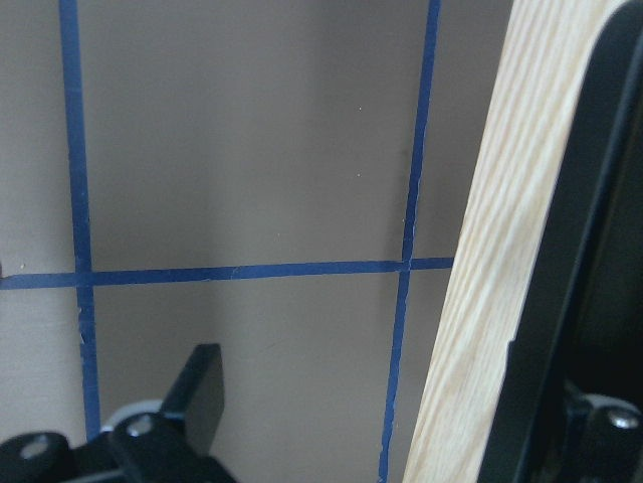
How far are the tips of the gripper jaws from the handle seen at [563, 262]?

7.5 cm.

